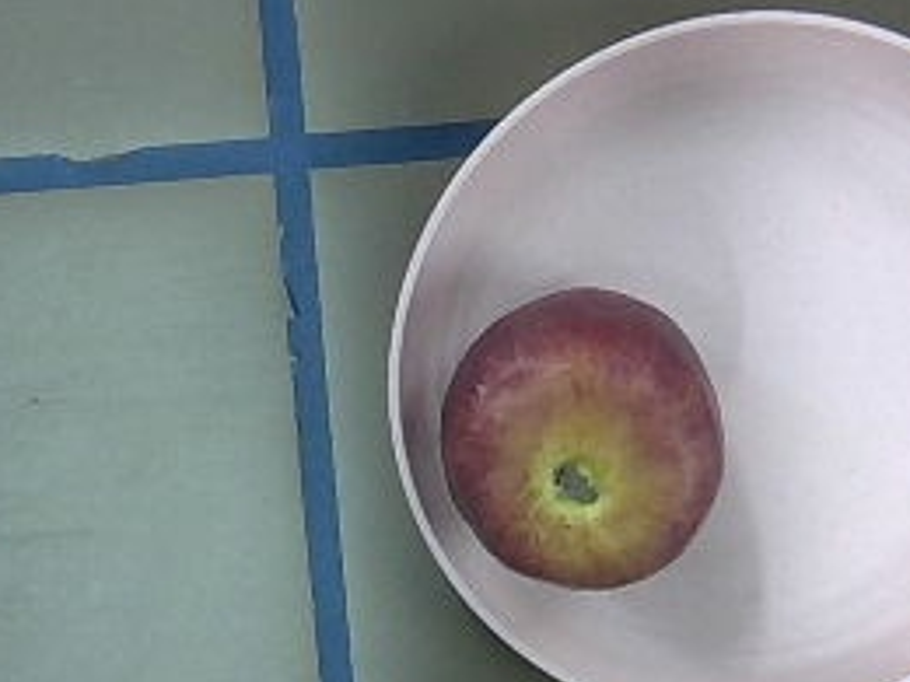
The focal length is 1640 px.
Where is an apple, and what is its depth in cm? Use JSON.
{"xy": [579, 403], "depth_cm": 39.3}
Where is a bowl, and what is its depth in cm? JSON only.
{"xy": [873, 246], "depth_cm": 45.7}
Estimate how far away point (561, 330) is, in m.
0.402
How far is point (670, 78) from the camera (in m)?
0.437
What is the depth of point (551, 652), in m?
0.461
